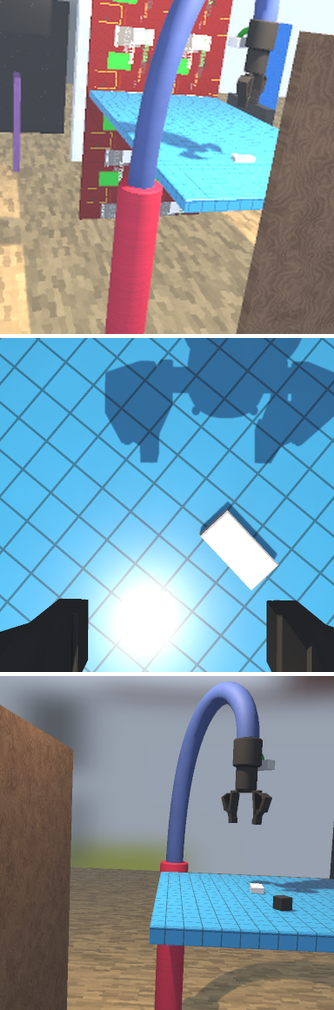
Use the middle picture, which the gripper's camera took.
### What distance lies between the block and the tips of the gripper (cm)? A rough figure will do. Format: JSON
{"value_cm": 15}

